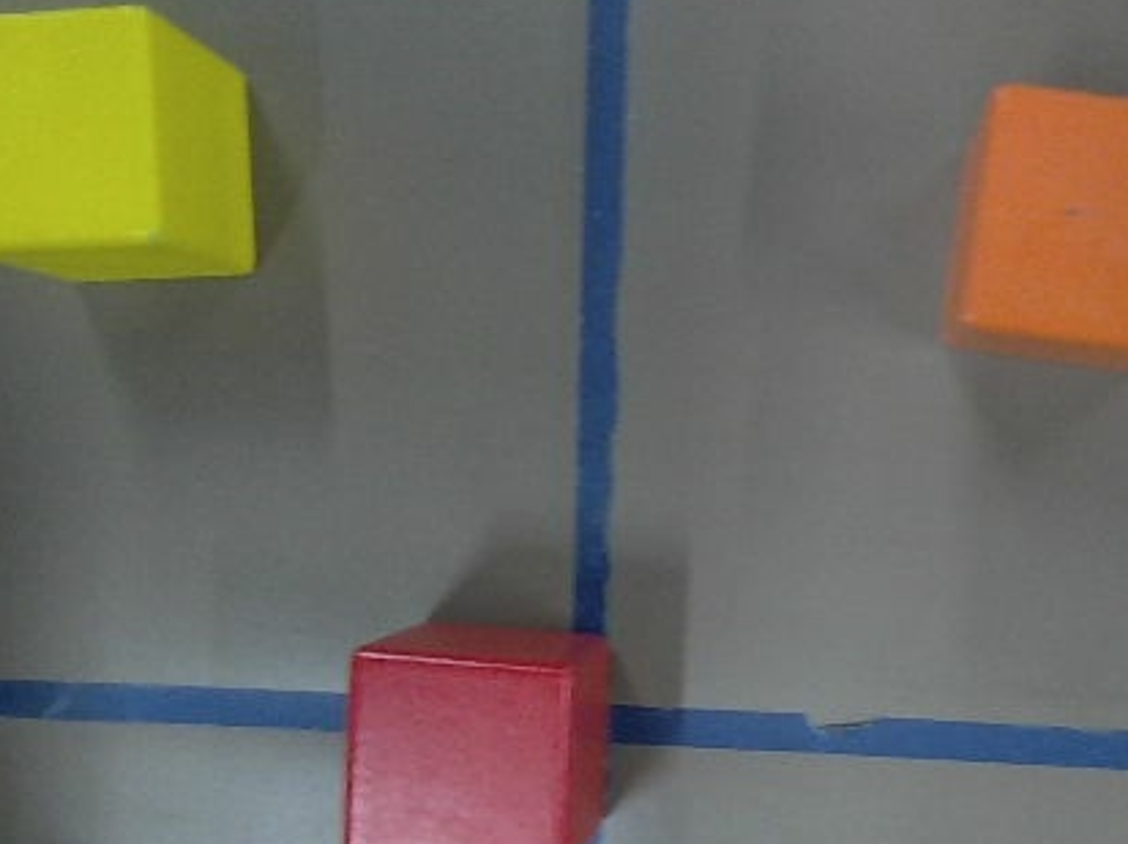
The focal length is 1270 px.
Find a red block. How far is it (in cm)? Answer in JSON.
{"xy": [476, 725], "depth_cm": 27.0}
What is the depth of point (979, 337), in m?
0.272
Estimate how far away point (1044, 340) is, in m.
0.259
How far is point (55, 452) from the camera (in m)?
0.323
